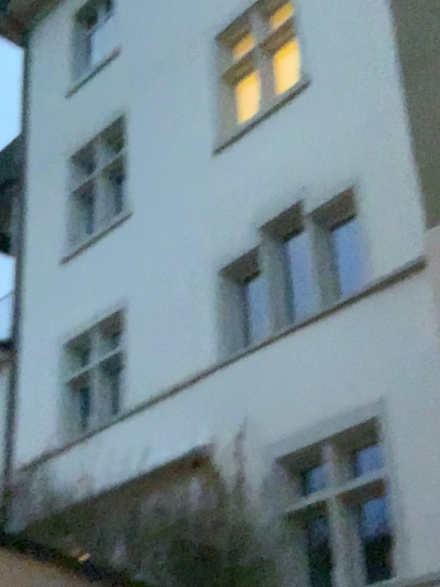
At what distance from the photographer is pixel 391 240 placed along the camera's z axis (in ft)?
16.2

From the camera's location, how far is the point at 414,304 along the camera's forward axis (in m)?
4.86

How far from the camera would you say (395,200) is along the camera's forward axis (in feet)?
16.2

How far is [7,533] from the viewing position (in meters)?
4.51

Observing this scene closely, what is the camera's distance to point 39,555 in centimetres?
456

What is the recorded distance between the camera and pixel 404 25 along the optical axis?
16.5 feet
